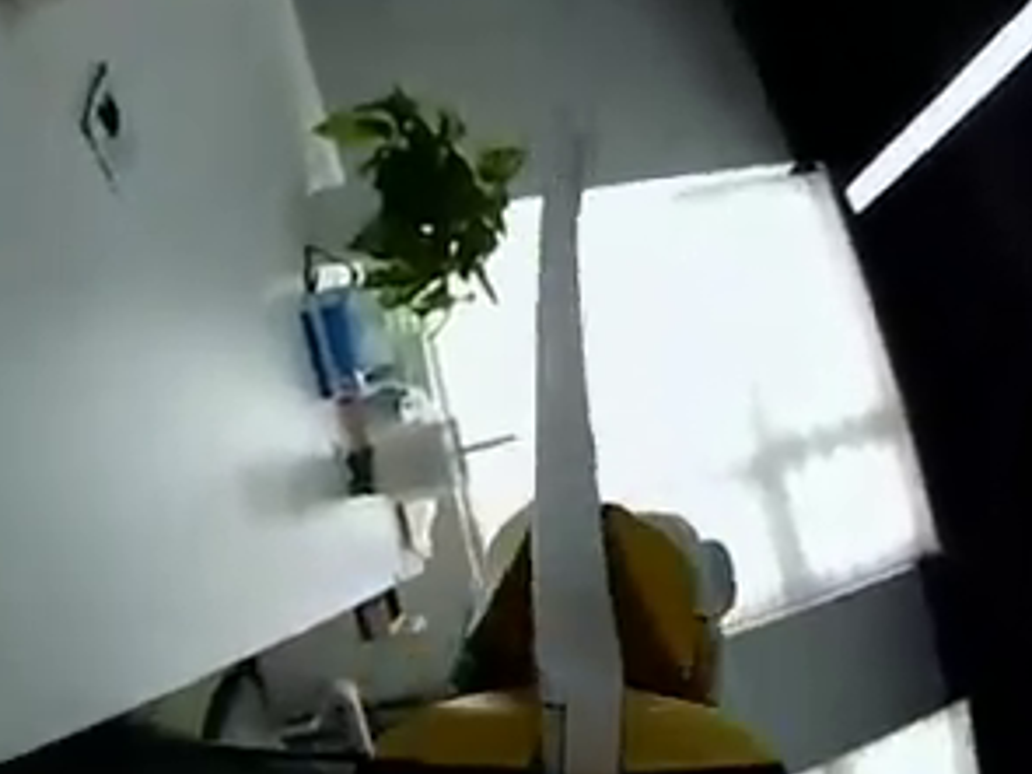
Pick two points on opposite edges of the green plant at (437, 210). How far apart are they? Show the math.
True size ~ 36.9 cm
Endpoints: (410, 96), (459, 301)
Size in the image = sqrt((459 - 410)**2 + (301 - 96)**2) = 211 px
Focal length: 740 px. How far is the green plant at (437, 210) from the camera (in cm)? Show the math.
Depth = focal length * true size / size in the image = 740 * 36.9 / 211 = 129.4 cm
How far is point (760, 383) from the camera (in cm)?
280.5
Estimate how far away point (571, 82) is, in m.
2.874
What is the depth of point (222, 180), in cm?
61.8
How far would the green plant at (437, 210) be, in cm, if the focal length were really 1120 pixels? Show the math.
Depth = focal length * true size / size in the image = 1120 * 36.9 / 211 = 195.9 cm
